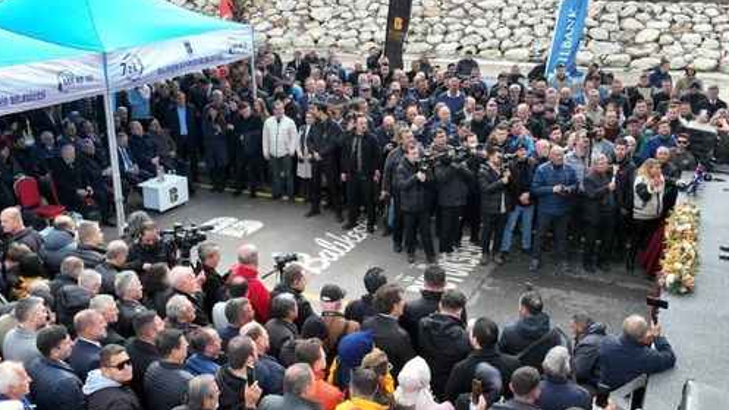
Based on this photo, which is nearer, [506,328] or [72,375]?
[72,375]

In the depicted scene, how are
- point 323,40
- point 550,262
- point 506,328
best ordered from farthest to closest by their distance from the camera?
point 323,40, point 550,262, point 506,328

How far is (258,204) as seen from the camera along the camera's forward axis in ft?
41.0

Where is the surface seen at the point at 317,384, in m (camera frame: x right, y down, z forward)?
(-0.30, 1.14, 4.90)

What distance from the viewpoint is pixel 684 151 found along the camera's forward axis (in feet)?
34.8

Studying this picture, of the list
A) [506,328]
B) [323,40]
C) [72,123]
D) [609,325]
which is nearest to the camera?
[506,328]

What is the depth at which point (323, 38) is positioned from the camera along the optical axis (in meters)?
31.9

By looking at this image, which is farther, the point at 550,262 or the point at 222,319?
the point at 550,262

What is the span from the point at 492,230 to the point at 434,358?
463 centimetres

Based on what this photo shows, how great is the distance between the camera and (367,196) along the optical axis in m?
11.1

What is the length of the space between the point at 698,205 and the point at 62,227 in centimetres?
764

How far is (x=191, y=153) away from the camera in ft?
44.6

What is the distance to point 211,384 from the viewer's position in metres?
4.43

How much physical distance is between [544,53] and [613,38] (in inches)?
124

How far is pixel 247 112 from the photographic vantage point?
40.4 feet

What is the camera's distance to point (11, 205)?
10539mm

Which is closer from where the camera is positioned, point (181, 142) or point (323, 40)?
point (181, 142)

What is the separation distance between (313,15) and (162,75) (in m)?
24.4

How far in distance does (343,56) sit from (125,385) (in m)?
24.4

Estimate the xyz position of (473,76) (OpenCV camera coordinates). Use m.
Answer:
(2.09, -2.46, 15.26)

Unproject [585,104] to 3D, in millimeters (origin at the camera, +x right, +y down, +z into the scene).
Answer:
(3682, -1662, 13156)

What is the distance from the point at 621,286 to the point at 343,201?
438 cm

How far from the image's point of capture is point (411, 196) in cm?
984
